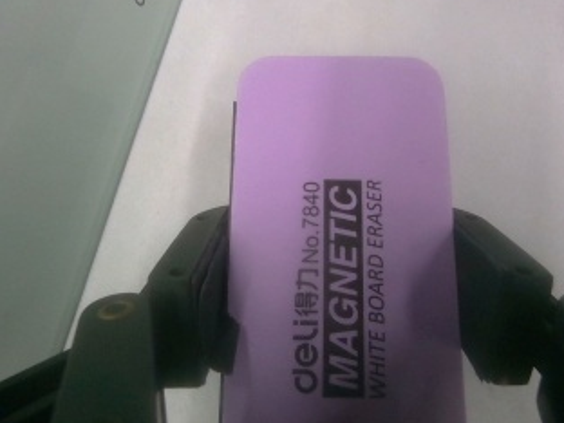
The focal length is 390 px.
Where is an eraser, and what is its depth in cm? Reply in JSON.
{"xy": [340, 246], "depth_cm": 7.6}
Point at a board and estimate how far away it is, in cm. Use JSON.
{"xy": [9, 158], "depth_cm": 9.1}
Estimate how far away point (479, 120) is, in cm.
12.1
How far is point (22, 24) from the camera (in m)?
0.089
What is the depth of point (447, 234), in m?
0.078
